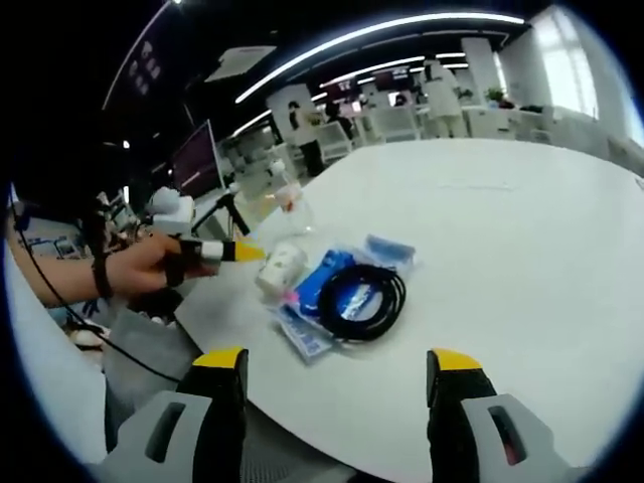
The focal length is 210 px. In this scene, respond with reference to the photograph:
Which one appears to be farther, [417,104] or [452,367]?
[417,104]

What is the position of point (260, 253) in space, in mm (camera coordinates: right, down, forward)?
(-108, 1, 313)

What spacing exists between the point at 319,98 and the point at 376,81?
1.655 metres

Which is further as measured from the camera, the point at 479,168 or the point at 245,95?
the point at 245,95

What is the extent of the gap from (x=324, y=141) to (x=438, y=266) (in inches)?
108.64

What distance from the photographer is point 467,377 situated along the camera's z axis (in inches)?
2.66

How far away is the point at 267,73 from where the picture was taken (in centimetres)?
289.8

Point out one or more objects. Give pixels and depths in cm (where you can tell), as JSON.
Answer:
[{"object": "water bottle", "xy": [292, 201]}, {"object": "blue packets", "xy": [320, 278]}, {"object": "black cable coil", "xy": [360, 295]}, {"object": "paper cup", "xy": [280, 268], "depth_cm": 34.1}]

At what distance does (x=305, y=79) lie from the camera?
11.435 ft

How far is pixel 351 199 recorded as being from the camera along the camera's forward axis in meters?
0.573

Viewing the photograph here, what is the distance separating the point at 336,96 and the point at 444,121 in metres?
1.857

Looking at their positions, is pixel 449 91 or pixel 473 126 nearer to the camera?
pixel 449 91

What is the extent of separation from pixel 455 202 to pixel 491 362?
34.7 cm

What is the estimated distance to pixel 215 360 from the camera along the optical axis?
8.5 centimetres

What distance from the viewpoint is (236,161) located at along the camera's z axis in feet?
14.308

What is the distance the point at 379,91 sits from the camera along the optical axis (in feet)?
8.544

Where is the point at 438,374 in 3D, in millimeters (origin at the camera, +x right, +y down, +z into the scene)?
(49, 55, 76)

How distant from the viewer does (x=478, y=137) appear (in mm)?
2145
